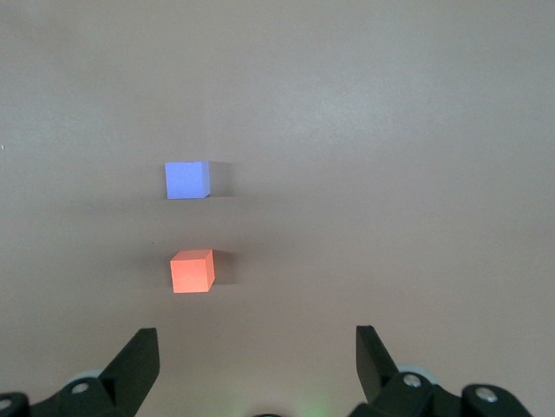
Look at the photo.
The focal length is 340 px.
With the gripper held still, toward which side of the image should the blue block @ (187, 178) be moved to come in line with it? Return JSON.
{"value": "right"}
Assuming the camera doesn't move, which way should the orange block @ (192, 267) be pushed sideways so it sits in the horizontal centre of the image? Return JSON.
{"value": "right"}
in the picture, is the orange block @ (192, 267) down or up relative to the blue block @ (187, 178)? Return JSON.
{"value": "down"}
